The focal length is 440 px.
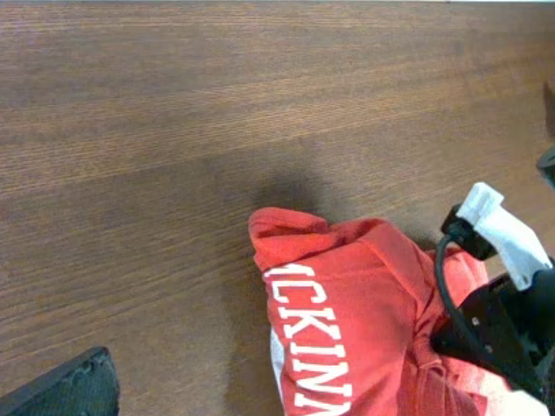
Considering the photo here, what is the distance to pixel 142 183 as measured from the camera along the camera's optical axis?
357 mm

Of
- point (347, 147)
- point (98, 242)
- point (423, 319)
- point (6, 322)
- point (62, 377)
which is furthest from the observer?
point (347, 147)

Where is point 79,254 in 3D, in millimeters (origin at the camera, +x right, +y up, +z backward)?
(-137, -33, -328)

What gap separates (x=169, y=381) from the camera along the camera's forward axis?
0.33 m

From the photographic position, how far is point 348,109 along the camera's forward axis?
45.7 centimetres

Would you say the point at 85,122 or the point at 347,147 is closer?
the point at 85,122

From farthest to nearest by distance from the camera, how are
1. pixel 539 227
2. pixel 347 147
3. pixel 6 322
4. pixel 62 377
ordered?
pixel 539 227, pixel 347 147, pixel 6 322, pixel 62 377

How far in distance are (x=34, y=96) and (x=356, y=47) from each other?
312 mm

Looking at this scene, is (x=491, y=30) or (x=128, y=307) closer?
(x=128, y=307)

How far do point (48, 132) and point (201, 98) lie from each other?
11.9 cm

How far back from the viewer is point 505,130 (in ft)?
1.82

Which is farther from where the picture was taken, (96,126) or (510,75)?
(510,75)

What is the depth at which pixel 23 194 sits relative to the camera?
1.065ft

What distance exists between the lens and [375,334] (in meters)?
0.35

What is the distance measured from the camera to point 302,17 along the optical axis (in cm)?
46.3

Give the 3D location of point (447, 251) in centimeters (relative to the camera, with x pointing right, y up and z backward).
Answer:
(15.9, -4.1, -39.7)

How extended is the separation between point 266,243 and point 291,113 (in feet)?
0.46

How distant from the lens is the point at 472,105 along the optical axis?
21.23 inches

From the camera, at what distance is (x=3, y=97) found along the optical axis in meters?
0.34

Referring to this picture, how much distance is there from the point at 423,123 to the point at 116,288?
14.24 inches

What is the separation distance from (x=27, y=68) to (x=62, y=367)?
323 mm

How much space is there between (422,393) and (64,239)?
0.30 metres

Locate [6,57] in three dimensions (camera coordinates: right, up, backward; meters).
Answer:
(-0.192, 0.107, -0.343)
